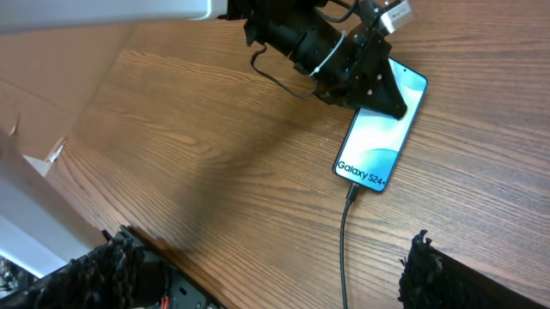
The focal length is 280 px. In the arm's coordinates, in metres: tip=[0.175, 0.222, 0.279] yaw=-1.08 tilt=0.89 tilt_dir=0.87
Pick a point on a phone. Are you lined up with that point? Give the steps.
Phone: at (371, 148)
Where the gripper would land, going straight down: (370, 262)
Offset right in the image ≈ 0.020 m
Offset up in the image ≈ 0.137 m
Image right, in the arm's axes = (cos(yaw), sin(yaw)) = (cos(-1.08), sin(-1.08)) = (0.471, -0.882)
Image up, in the arm's axes = (-sin(yaw), cos(yaw)) = (0.882, 0.471)
Move = offset right · image right + offset up · image up = 0.020 · (0.471, -0.882) + 0.137 · (0.882, 0.471) = (0.130, 0.047) m
Target = tip + move = (0.175, 0.222) + (0.130, 0.047) = (0.305, 0.269) m
Length of the move = √(0.130² + 0.047²) = 0.138 m
Lined up (within 0.02 m)? 0.138 ≥ 0.02, so no
